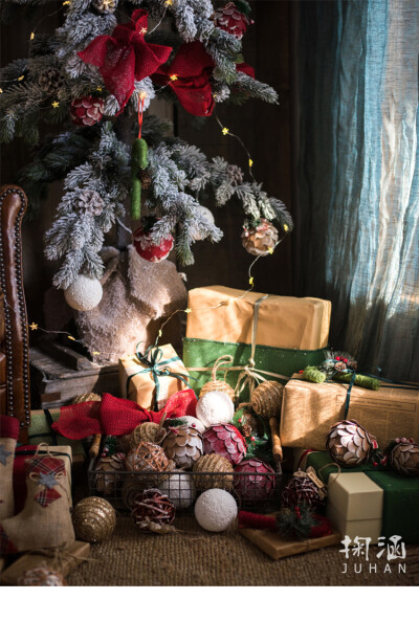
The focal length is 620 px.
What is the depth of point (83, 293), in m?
1.80
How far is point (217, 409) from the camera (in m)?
1.70
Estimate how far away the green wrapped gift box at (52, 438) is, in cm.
172.5
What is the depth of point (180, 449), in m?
1.56
